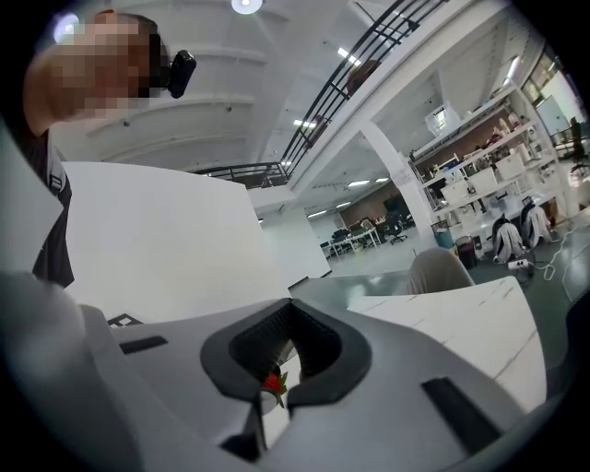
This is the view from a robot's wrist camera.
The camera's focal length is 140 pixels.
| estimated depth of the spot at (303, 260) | 4.6 m |
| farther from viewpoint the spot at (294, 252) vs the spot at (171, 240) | the spot at (294, 252) |
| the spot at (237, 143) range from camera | 4.9 m |
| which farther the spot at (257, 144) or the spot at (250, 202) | the spot at (257, 144) |
